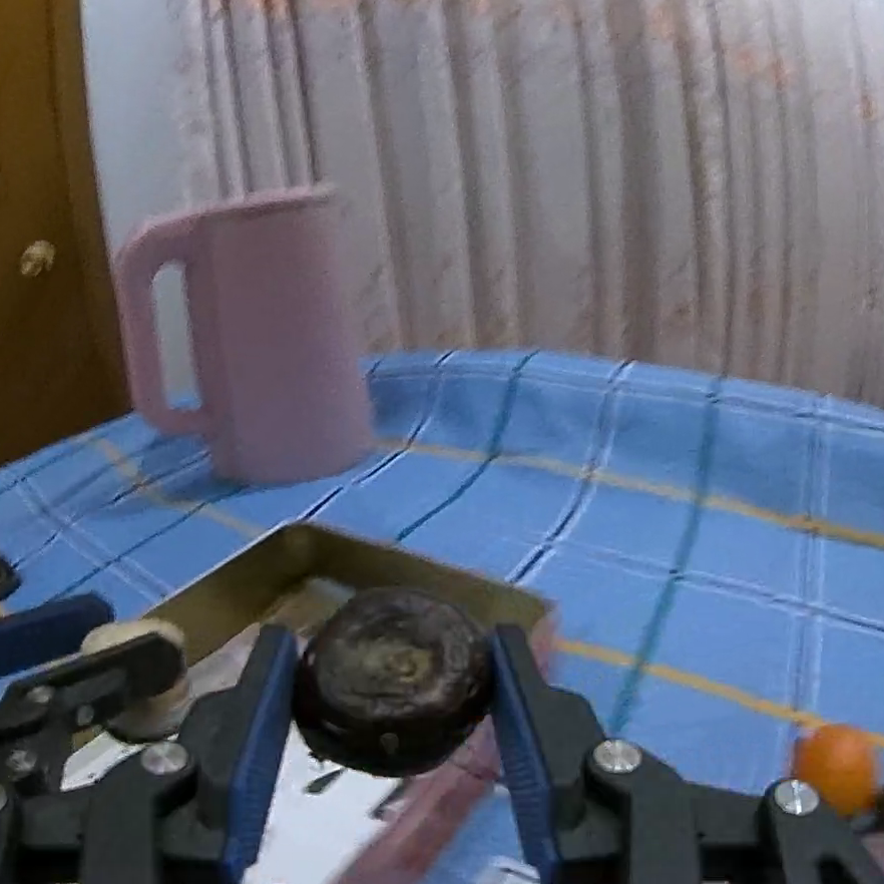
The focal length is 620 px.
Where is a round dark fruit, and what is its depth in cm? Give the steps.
Location: (395, 680)
Edge pixels: (304, 652), (487, 713)
Size in the image = sqrt((487 - 304)^2 + (713 - 652)^2) = 193 px
Physical size: about 3.5 cm
Depth = focal length * physical size / size in the image = 620 * 3.5 / 193 = 11.2 cm
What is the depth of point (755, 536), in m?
0.318
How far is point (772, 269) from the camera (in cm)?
142.4
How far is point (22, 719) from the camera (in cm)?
11.6
